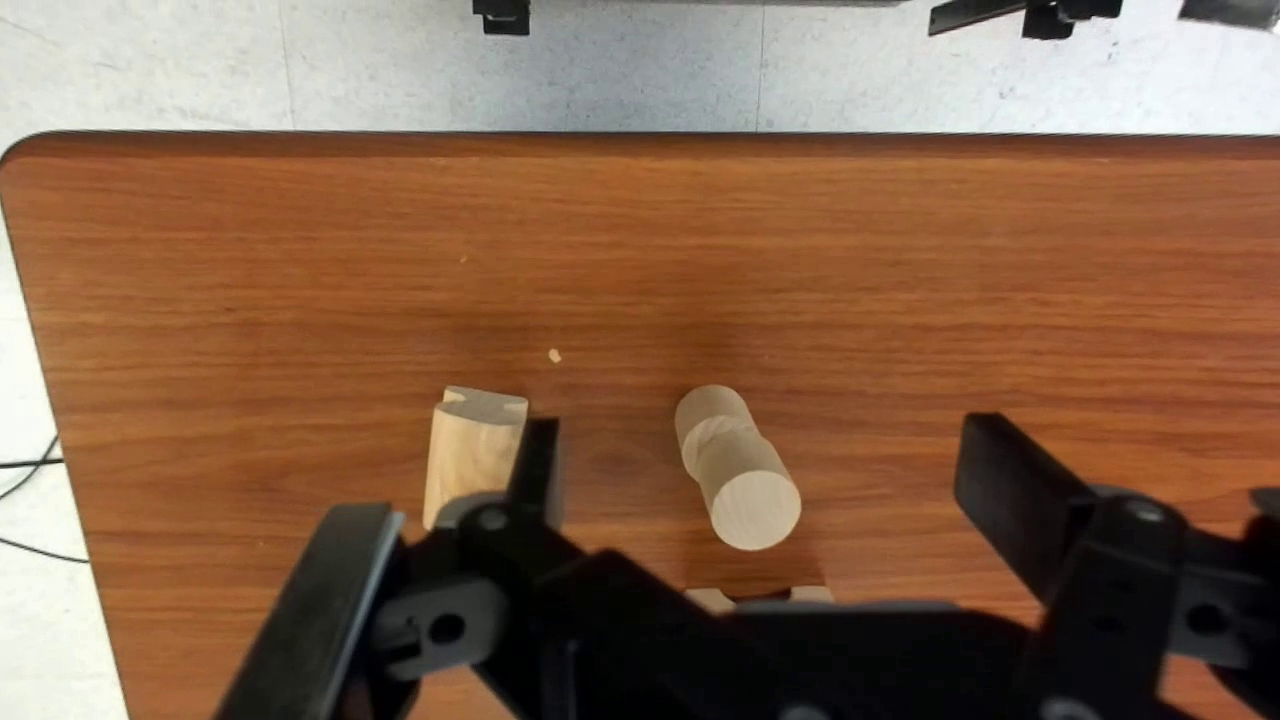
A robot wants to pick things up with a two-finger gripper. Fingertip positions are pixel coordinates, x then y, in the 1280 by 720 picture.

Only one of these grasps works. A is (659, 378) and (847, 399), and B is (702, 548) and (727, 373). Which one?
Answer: B

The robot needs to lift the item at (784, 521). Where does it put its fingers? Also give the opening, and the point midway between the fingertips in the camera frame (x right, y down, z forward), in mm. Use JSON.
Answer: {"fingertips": [[667, 483], [807, 440]], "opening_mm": 50, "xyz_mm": [33, 35, 253]}

